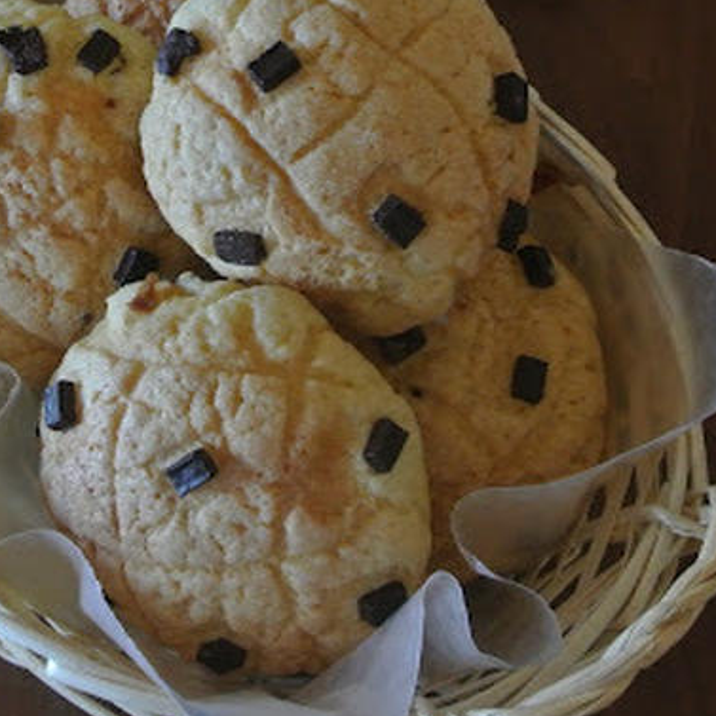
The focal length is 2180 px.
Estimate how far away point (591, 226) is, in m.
0.607
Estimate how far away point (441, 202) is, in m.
0.541
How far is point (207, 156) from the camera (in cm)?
54.1
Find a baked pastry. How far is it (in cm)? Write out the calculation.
Location: (342, 130)
Endpoints: (179, 8), (506, 240)
Span in the image = sqrt((506 - 179)^2 + (240 - 8)^2) = 401 px
Real span: about 10.0 cm
Distance = focal length * real span / span in the image = 2180 * 10.0 / 401 = 54.4 cm
